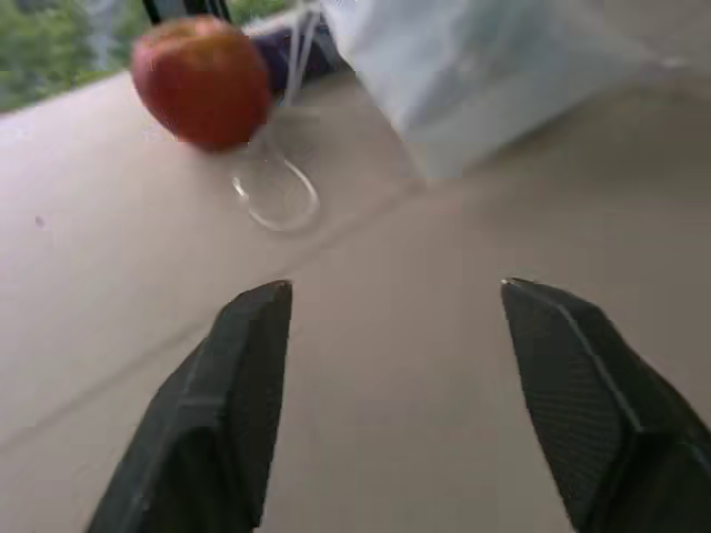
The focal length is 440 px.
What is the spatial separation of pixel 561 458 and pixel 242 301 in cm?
6.3

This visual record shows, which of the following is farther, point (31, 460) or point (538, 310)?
point (31, 460)

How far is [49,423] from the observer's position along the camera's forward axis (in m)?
0.200

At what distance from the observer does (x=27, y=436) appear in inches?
7.72

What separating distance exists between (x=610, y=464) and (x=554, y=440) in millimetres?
16

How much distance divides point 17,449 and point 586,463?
9.14 inches

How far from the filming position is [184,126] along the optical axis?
0.938ft

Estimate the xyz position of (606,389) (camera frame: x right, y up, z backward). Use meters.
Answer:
(0.036, -0.018, -0.062)

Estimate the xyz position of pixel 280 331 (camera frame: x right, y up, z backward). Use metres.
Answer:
(-0.016, -0.013, -0.089)

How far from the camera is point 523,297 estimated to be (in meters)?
0.092

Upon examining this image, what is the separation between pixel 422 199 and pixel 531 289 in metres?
0.179

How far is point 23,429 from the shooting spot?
19.9 cm

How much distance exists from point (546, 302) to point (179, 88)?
269mm

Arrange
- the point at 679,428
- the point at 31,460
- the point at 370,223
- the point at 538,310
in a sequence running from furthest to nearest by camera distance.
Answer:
the point at 370,223, the point at 31,460, the point at 538,310, the point at 679,428

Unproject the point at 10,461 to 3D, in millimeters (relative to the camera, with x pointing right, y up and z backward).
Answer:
(-152, -86, -189)

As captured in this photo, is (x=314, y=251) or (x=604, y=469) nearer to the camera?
(x=604, y=469)

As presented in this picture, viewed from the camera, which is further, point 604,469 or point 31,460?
point 31,460

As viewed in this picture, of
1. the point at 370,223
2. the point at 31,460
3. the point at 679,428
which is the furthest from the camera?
the point at 370,223

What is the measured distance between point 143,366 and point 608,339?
210 millimetres

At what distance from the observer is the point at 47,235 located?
284 mm

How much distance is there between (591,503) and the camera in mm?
65

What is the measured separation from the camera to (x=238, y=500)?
65 millimetres

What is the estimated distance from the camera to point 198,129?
288mm
